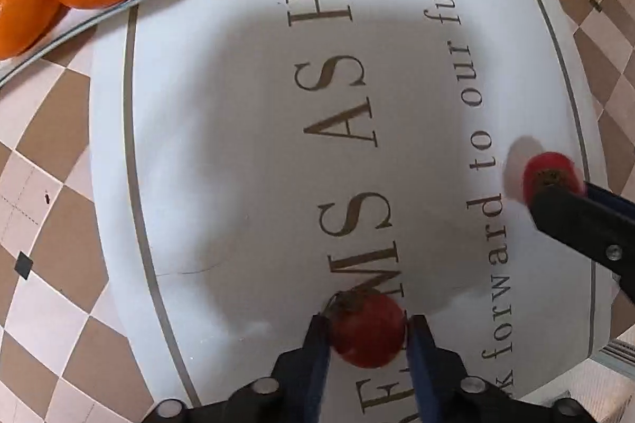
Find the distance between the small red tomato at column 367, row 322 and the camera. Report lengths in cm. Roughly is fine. 11 centimeters
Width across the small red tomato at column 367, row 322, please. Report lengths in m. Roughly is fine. 0.03 meters
